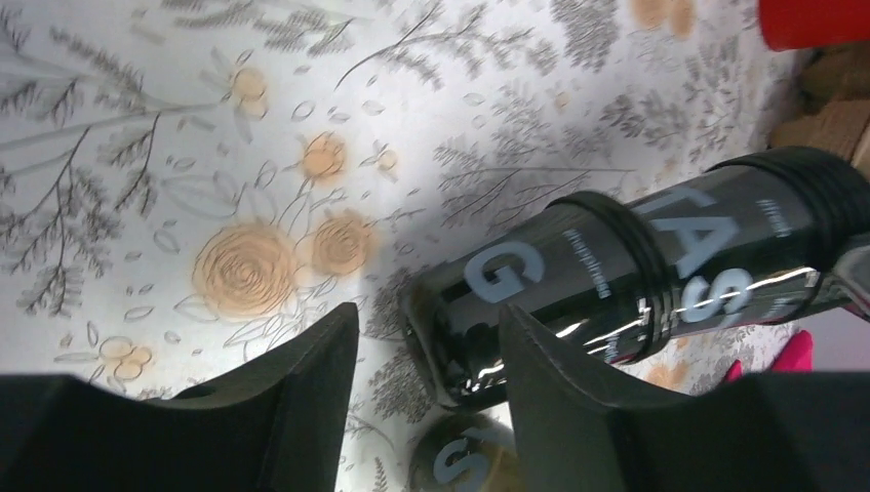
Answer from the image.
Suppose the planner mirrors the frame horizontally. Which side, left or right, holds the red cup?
left

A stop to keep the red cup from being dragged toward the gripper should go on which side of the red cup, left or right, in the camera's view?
left

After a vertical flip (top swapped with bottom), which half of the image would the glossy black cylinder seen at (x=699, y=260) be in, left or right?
right

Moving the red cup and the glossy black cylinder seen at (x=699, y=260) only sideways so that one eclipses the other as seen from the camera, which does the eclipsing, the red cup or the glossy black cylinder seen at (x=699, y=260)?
the glossy black cylinder

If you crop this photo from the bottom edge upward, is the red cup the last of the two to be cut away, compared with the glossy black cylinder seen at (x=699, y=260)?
yes

